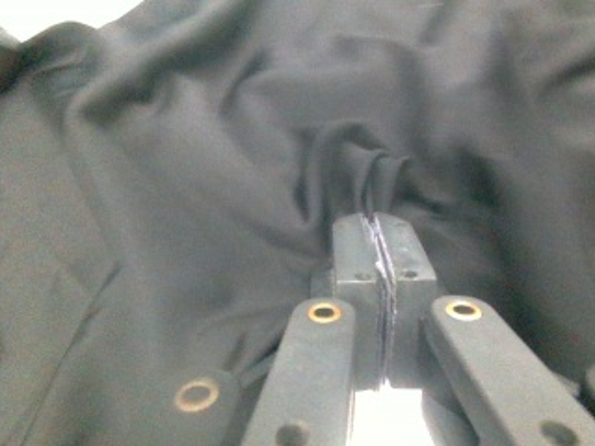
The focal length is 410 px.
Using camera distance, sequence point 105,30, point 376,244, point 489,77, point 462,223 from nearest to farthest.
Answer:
point 376,244 < point 462,223 < point 489,77 < point 105,30

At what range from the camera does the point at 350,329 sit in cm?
6.7

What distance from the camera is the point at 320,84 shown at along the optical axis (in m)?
0.18

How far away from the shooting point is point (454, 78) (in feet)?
0.54

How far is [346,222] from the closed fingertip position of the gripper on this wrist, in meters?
0.009

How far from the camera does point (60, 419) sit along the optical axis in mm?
103

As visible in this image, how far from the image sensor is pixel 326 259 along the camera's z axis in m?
0.12

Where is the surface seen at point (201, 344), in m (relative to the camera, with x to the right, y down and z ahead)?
(-0.025, 0.033, 0.111)

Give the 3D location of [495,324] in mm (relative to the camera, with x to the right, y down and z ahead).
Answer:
(34, 17, 66)

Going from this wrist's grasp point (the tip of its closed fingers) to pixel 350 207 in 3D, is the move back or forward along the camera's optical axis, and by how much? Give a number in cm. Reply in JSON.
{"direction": "forward", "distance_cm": 2.5}

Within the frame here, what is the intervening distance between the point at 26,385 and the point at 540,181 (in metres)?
0.16

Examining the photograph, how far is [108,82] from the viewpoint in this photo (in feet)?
0.63

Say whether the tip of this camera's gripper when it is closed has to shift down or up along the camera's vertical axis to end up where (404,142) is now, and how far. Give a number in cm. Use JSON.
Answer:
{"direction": "up", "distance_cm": 3.9}

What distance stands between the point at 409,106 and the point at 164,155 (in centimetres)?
10.4

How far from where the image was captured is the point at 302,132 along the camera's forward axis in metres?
0.17

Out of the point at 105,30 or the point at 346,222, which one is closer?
the point at 346,222

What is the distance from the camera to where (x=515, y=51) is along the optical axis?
0.17 metres

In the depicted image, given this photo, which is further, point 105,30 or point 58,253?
point 105,30

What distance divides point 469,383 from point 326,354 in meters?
0.02

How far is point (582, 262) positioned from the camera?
0.339 feet

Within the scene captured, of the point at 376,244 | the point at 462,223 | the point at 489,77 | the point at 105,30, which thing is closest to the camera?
the point at 376,244

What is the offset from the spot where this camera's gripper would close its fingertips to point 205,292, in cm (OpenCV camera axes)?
(-4.7, 1.5, 1.7)

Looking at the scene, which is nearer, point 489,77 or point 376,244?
point 376,244

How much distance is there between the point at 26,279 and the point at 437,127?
16.3cm

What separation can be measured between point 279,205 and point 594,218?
104 mm

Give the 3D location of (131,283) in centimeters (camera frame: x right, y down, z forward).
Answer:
(-5.2, 1.9, 13.3)

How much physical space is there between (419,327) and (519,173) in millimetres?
77
